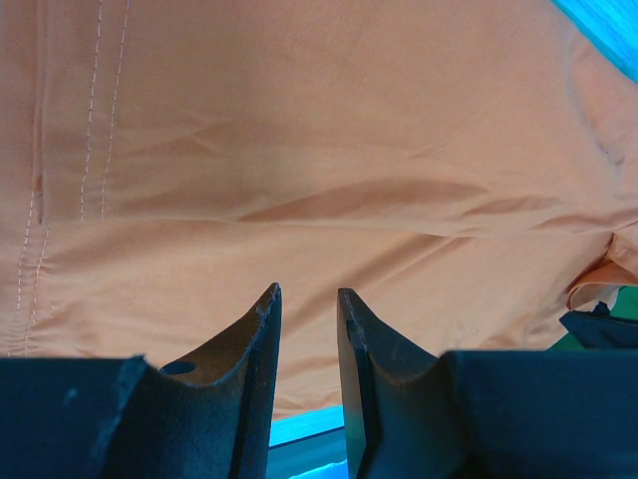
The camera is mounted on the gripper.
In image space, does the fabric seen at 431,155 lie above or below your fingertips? The fabric seen at 431,155 appears above the fingertips in the image.
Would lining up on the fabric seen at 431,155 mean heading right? Yes
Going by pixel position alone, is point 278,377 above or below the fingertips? In the picture, point 278,377 is below the fingertips.
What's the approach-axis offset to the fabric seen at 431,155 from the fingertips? Looks like 6.8 centimeters.
